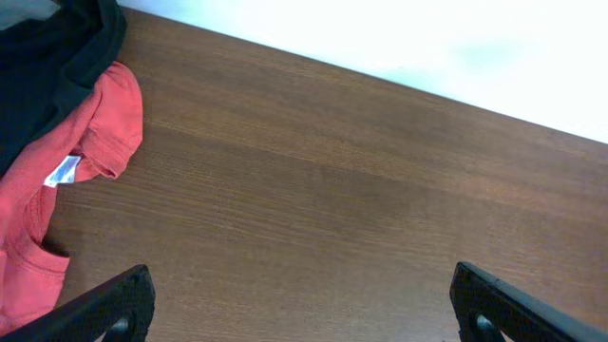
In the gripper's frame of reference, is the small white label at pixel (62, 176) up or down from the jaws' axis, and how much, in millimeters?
down 71

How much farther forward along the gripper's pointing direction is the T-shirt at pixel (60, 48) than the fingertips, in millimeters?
265

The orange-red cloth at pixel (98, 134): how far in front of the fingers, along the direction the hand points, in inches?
8.9

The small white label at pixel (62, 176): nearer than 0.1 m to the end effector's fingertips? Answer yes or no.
No.

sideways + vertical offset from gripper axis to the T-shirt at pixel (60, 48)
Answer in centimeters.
left 25.1, then up 4.7

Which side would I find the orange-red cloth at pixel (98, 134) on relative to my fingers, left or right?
left

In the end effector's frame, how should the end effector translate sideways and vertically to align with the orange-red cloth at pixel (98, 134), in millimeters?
left 210, then down 31

